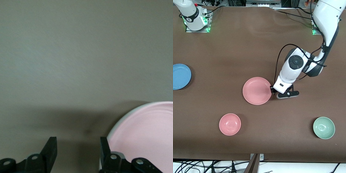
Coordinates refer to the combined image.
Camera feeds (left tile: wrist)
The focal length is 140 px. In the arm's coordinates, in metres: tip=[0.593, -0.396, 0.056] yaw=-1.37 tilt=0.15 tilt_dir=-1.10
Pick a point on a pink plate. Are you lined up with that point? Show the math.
Pink plate: pixel (159, 140)
Going straight down, the gripper lands at: (74, 128)
Error right in the image: about 0.141 m
Error up in the image: about -0.027 m
Image right, in the arm's axes = (cos(yaw), sin(yaw)) = (cos(-1.37), sin(-1.37)) = (0.199, -0.980)
Image up, in the arm's axes = (-sin(yaw), cos(yaw)) = (0.980, 0.199)
Move = error right * image right + error up * image up = 0.141 * (0.199, -0.980) + (-0.027) * (0.980, 0.199) = (0.002, -0.144) m
New position = tip + move = (0.593, -0.396) + (0.002, -0.144) = (0.595, -0.540) m
Length of the move = sqrt(0.002^2 + (-0.144)^2) = 0.144 m
Lined up (within 0.02 m)? 0.144 >= 0.02, so no
